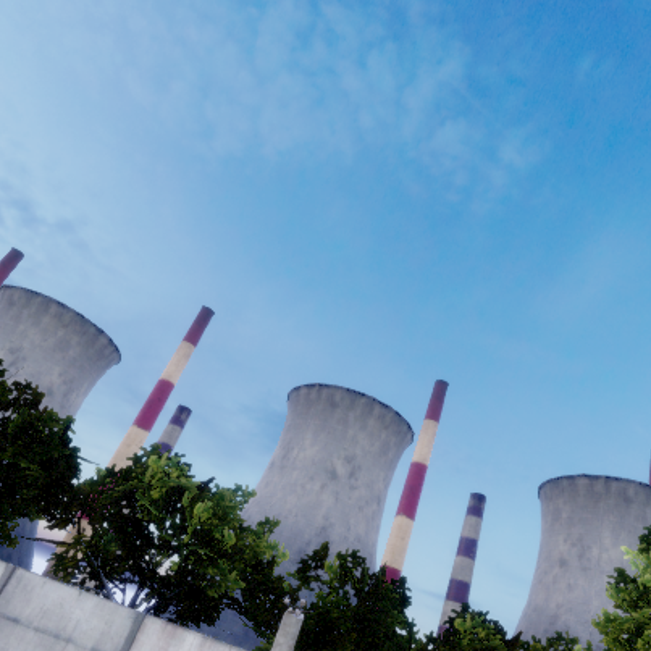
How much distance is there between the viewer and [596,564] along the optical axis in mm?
73098

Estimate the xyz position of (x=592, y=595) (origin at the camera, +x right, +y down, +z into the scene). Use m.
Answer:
(40.06, 40.96, 70.35)

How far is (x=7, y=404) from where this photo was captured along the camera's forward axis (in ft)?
63.1

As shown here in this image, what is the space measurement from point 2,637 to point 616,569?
15.3 metres

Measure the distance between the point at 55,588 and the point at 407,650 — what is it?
8561 mm

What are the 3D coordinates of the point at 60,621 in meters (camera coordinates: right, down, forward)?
(-5.42, 6.19, 10.24)

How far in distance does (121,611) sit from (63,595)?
1.30m

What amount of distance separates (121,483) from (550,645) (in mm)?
13922

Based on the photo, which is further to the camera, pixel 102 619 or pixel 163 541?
pixel 163 541

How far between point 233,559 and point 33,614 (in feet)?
25.3

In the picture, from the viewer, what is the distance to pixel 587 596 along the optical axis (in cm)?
7053

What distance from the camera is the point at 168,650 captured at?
390 inches

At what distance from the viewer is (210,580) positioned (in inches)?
598

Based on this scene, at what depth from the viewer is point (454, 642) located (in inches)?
514

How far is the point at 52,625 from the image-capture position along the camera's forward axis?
10.2 m

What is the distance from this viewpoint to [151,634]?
10077 millimetres

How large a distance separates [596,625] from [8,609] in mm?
13751

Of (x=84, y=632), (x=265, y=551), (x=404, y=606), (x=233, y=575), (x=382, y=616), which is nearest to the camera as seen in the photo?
(x=84, y=632)

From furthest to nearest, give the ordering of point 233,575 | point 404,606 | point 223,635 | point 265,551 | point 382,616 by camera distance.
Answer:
1. point 223,635
2. point 265,551
3. point 233,575
4. point 404,606
5. point 382,616

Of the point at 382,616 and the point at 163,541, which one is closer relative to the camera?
the point at 382,616

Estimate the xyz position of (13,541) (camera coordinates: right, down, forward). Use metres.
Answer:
(-10.41, 7.48, 17.18)

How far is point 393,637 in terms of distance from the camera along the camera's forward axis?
46.0 feet
